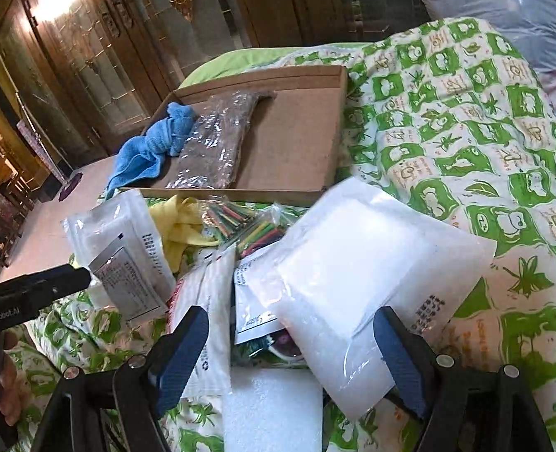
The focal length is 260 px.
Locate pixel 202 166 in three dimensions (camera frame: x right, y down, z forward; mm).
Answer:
(-91, -72, 293)

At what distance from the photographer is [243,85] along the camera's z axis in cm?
35.1

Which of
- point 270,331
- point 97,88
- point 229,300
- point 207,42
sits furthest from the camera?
point 97,88

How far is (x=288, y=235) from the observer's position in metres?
0.200

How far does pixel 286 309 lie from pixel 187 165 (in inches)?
8.97

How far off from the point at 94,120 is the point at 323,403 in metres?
2.043

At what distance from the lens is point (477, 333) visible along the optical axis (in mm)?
75

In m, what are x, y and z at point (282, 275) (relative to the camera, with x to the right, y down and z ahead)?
(0.003, 0.034, 0.174)

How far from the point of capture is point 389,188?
219 millimetres

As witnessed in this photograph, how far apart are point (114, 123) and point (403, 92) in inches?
70.47

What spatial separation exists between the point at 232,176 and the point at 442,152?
21.0cm

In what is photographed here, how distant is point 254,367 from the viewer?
0.490ft

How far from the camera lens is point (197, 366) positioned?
0.141 meters

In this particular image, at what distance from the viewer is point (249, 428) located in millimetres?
131

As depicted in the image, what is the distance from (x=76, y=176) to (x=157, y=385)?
245.4 centimetres

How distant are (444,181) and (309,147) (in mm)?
162

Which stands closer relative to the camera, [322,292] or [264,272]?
[322,292]

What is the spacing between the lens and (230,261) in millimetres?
219

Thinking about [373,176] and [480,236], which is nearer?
[480,236]

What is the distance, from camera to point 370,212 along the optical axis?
16.0 cm

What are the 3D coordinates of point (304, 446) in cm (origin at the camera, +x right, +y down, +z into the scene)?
(1.5, 13.7, 11.5)

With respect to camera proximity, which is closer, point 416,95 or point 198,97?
point 416,95

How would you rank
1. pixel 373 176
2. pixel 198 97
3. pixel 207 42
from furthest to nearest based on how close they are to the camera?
1. pixel 207 42
2. pixel 198 97
3. pixel 373 176
